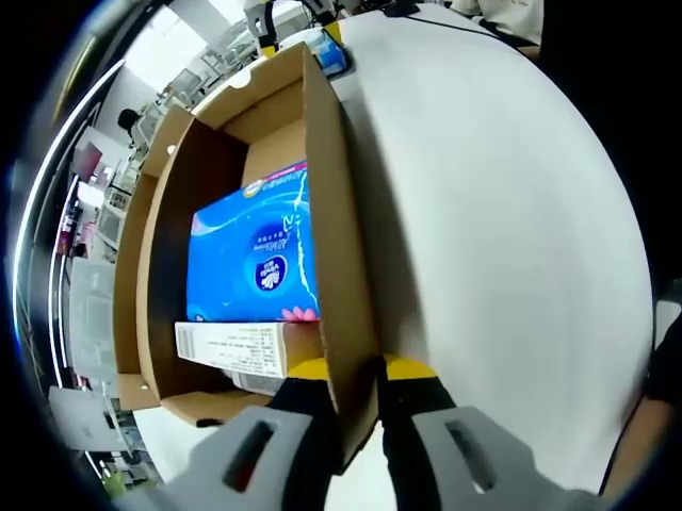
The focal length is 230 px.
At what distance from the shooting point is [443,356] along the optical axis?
0.132 metres

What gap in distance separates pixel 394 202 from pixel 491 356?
133 millimetres

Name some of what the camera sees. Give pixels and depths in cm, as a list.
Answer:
- white table [501,223]: 13.7 cm
- white labelled carton [240,351]: 10.6 cm
- blue tissue pack [250,256]: 12.2 cm
- open cardboard shoe box [324,245]: 9.1 cm

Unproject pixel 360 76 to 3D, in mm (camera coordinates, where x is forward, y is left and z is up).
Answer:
(219, -7, 235)

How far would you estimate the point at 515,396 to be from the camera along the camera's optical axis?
4.16 inches

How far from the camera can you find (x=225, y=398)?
131mm

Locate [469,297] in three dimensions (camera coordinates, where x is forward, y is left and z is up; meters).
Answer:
(0.135, -0.076, -0.026)

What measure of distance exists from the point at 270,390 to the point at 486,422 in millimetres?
146

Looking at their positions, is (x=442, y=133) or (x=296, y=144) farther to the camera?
(x=296, y=144)

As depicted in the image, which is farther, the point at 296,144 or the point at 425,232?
the point at 296,144

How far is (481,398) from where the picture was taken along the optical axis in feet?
0.378

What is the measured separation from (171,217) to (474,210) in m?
0.250

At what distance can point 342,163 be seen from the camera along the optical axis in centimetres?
16.0

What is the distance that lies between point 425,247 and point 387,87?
19.2 centimetres

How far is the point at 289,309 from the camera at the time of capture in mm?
108

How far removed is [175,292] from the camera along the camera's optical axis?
0.464 feet

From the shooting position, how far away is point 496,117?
0.151 metres

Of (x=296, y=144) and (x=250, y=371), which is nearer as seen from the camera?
(x=250, y=371)
